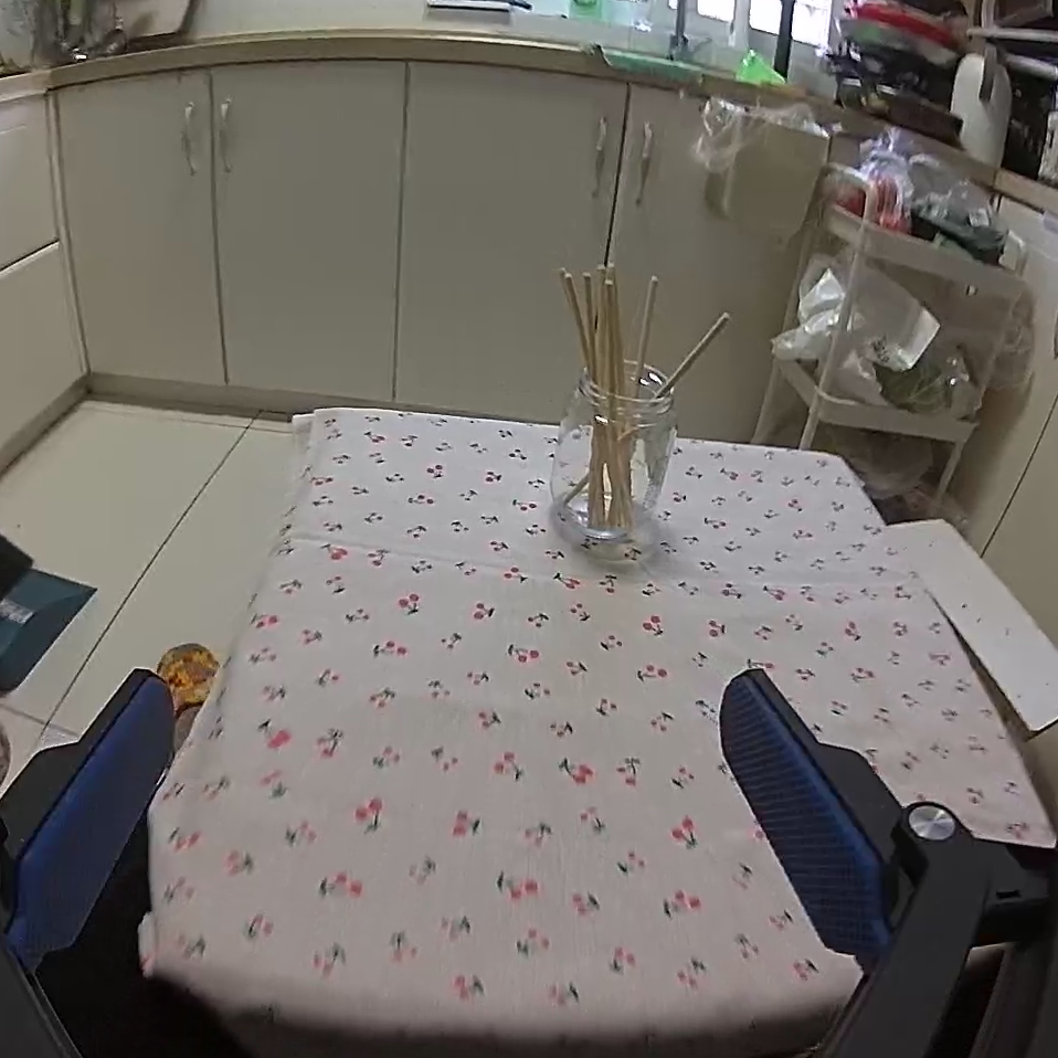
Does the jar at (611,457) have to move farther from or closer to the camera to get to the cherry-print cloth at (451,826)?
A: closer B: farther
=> A
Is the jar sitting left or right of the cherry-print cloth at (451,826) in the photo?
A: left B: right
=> B
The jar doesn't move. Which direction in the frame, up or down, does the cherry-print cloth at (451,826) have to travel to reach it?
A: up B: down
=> A
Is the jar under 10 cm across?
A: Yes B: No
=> A
